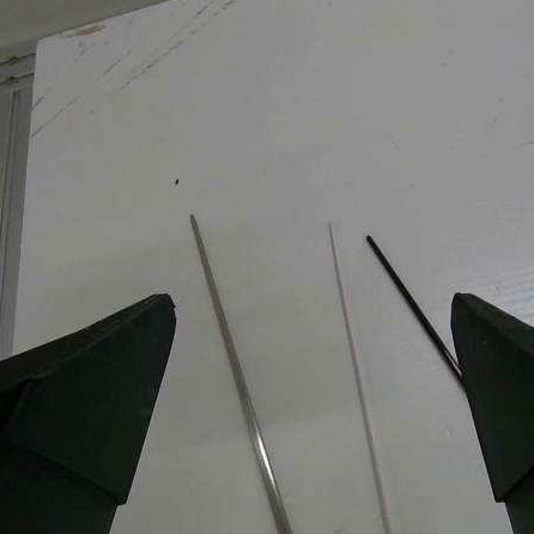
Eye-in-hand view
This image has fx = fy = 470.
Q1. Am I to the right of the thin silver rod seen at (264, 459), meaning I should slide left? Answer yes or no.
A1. yes

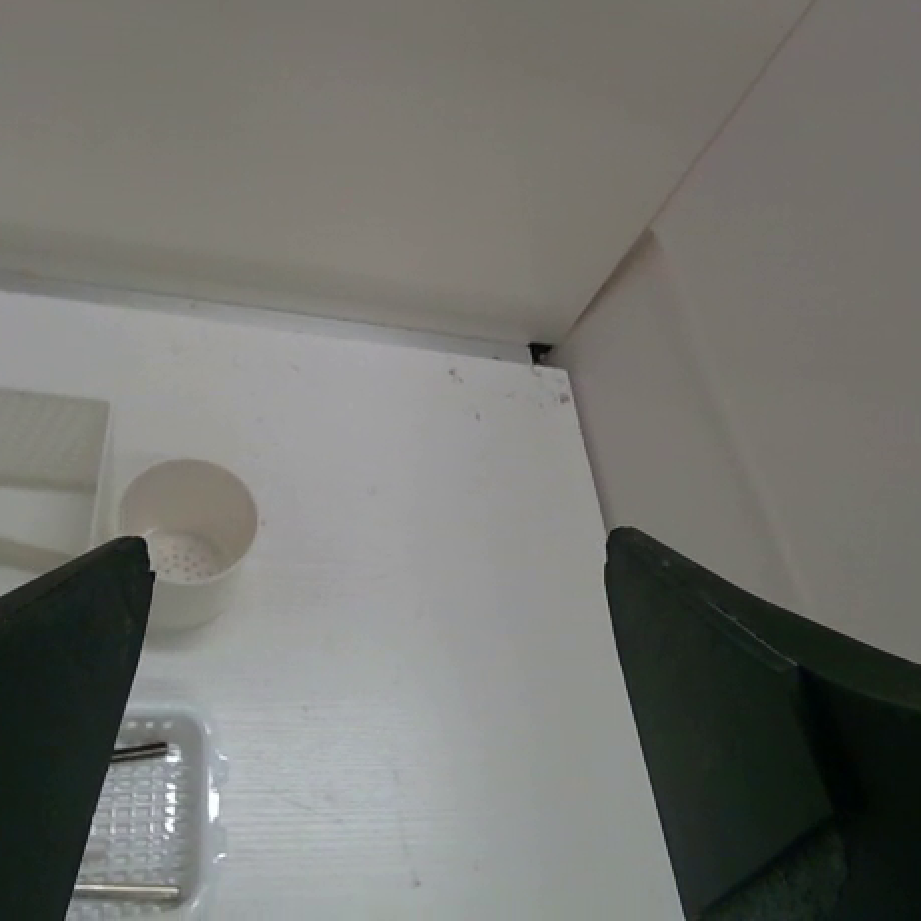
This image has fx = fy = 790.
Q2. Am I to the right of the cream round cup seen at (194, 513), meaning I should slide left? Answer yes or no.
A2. yes

